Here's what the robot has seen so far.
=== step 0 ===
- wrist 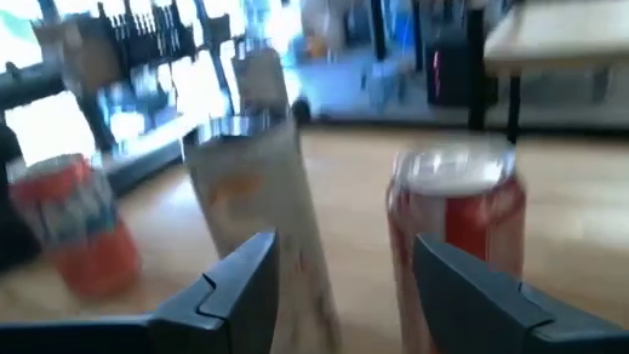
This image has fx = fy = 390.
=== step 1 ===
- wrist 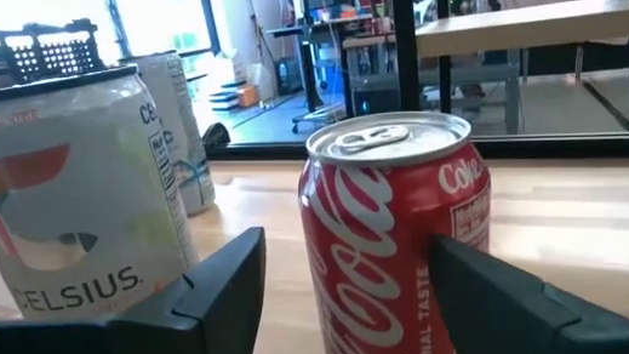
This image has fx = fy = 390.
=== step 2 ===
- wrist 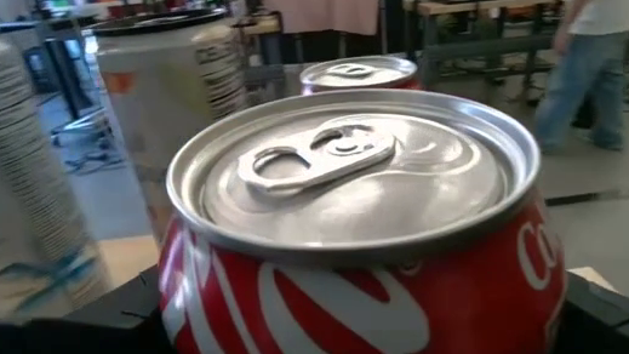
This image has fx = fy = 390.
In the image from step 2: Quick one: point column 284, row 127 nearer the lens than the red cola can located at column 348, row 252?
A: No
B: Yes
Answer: A: No
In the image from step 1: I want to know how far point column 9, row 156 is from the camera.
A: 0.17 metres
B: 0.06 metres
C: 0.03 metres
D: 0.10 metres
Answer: D: 0.10 metres
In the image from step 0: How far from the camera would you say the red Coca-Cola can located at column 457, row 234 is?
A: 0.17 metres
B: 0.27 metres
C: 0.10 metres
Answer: A: 0.17 metres
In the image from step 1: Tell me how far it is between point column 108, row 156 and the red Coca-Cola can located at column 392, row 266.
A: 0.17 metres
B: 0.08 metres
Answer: B: 0.08 metres
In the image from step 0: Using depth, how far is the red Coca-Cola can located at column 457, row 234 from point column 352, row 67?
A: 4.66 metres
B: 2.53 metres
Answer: A: 4.66 metres
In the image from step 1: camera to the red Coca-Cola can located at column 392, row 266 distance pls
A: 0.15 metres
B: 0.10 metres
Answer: B: 0.10 metres
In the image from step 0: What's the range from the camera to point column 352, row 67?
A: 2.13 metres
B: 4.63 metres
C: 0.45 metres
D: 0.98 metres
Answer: B: 4.63 metres
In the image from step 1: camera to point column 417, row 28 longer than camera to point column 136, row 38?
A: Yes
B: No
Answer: B: No
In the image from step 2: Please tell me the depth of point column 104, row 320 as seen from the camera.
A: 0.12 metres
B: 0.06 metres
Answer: B: 0.06 metres
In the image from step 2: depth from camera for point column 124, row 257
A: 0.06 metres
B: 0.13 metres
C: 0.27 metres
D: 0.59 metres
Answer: C: 0.27 metres
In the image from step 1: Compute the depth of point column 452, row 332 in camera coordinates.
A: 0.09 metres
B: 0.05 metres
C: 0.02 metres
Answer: A: 0.09 metres
